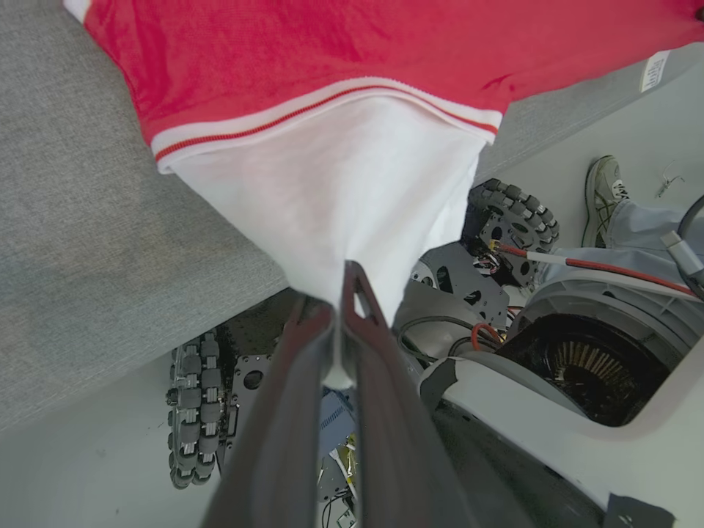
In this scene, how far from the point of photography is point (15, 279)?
15.0cm

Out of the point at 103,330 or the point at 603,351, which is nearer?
the point at 103,330

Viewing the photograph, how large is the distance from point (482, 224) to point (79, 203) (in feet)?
1.892

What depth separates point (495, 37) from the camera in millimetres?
217

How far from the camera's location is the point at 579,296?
328 mm

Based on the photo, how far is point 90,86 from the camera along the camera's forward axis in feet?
0.462

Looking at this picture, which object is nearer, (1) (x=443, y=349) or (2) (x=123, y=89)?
(2) (x=123, y=89)

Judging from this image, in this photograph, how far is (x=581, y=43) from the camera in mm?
245

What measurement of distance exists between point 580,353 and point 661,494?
0.545 ft

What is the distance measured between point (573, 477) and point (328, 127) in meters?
0.212

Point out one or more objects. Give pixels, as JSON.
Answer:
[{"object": "white sleeve", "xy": [342, 191]}]

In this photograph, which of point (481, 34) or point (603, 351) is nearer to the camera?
point (481, 34)

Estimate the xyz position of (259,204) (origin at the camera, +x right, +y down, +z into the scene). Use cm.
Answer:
(-3.3, -2.2, 12.8)

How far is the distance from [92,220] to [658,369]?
38.3 centimetres

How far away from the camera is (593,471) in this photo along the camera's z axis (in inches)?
7.50

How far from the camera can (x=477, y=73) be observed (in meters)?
0.213

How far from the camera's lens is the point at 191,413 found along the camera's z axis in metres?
0.396

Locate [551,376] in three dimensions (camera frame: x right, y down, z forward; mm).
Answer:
(188, 106, 353)
